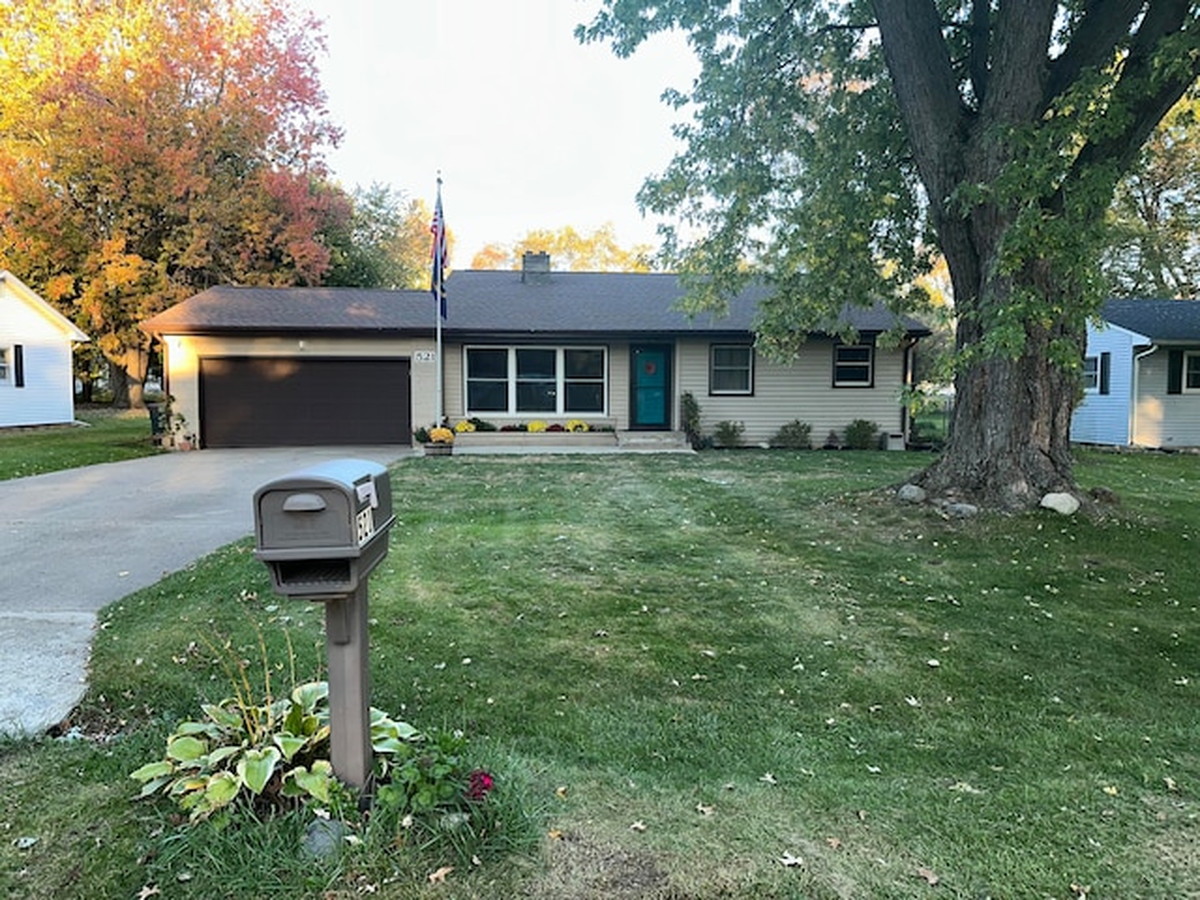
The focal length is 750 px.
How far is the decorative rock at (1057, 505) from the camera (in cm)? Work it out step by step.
Endpoints: (1043, 496), (1079, 509)
Physical span ~ 35.7 cm
Apparent span = sqrt((1079 - 1043)**2 + (509 - 496)**2) = 38 px
Depth = focal length * physical span / apparent span = 750 * 35.7 / 38 = 704.6 cm
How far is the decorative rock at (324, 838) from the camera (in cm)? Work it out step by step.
Endpoints: (303, 838), (344, 838)
Physical span ~ 11.3 cm
Apparent span = 344 - 303 = 41 px
Depth = focal length * physical span / apparent span = 750 * 11.3 / 41 = 206.7 cm
